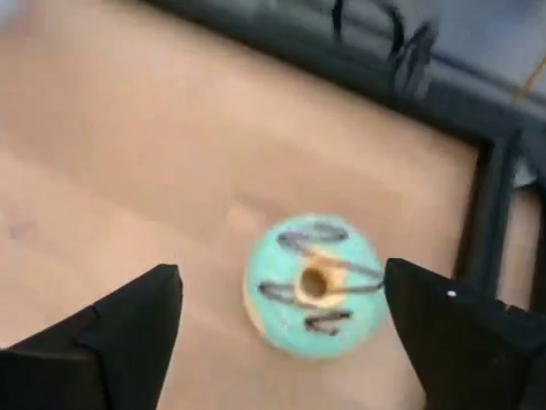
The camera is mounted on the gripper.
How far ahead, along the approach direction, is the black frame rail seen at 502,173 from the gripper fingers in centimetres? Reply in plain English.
That'd be 15.8 cm.
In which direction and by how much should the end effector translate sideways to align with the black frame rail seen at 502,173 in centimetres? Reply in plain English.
Looks like 16.8 cm right.
